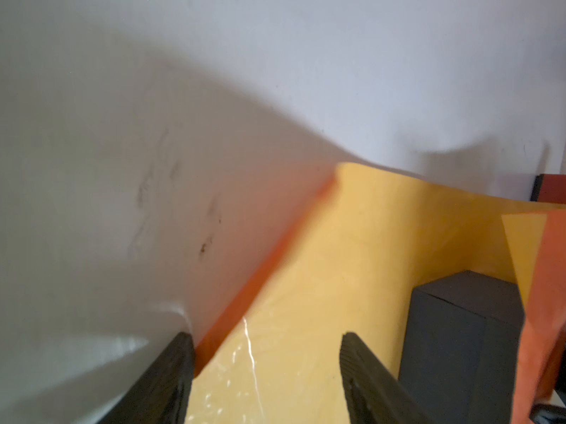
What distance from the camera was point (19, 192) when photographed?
64 mm

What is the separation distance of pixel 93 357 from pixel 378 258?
16.5 cm

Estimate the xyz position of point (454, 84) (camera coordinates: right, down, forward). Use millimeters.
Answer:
(142, -100, 208)

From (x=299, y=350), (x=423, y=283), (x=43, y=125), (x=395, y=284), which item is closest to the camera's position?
(x=43, y=125)

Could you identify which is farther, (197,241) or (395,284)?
(395,284)

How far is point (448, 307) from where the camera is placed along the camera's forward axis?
7.69 inches

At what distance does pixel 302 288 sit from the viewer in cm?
13.5

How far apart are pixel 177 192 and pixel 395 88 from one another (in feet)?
0.495

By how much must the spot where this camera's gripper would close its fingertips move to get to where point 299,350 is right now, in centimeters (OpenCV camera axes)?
(1.7, 2.6, 4.6)

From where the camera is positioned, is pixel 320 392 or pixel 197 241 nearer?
pixel 197 241

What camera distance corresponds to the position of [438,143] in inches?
8.01

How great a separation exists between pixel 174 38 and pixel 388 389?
0.125 m

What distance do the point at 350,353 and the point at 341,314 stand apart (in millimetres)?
75

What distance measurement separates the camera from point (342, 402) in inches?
6.86

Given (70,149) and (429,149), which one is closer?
(70,149)

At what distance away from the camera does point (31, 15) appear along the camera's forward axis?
60mm

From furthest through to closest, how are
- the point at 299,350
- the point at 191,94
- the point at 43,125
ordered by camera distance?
the point at 299,350 → the point at 191,94 → the point at 43,125

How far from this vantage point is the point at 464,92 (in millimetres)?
221

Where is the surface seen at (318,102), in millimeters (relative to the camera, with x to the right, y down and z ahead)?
(18, -53, 123)

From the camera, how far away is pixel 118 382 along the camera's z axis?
8.6 cm

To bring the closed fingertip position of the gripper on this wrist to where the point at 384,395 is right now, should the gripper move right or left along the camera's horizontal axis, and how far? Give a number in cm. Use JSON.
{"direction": "right", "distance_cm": 3.4}

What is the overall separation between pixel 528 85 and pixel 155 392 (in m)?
0.487

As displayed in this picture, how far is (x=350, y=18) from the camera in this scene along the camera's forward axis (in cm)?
12.9

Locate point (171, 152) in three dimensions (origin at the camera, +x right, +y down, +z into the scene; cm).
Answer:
(-4.2, -2.1, 8.7)

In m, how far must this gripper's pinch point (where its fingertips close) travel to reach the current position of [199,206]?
0.059

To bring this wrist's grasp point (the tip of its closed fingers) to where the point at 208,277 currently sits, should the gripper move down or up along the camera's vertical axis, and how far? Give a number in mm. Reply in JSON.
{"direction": "up", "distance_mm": 24}

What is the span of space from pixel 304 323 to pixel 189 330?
67mm
